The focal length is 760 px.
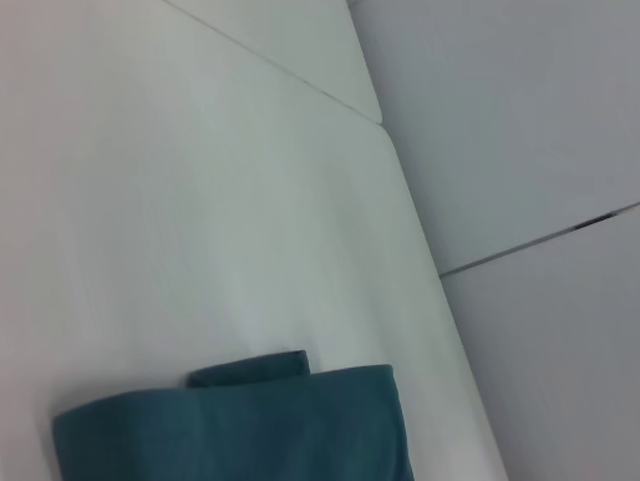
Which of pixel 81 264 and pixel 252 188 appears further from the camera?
pixel 252 188

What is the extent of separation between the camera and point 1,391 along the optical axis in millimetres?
312

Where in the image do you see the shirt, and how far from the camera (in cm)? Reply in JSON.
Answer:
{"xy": [248, 447], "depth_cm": 37.5}

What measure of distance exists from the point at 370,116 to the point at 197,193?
46.2 cm

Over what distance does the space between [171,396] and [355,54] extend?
70.5cm

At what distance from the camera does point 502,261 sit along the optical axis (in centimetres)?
92.1

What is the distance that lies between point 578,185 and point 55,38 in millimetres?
640

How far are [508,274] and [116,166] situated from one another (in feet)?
1.953

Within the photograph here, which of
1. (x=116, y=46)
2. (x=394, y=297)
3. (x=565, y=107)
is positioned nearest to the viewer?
(x=116, y=46)

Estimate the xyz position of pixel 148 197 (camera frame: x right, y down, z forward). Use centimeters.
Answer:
(-10.3, -2.6, 45.4)

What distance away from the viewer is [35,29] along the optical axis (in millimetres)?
419

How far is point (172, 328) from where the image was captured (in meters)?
0.428

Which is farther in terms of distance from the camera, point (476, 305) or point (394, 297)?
point (476, 305)

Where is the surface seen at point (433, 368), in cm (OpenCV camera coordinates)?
(11.8, 13.3, 79.6)

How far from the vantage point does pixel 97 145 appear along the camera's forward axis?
42.9 cm

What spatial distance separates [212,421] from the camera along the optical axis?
14.09 inches

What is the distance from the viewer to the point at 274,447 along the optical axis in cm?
39.4

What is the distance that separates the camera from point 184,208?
48.5 centimetres
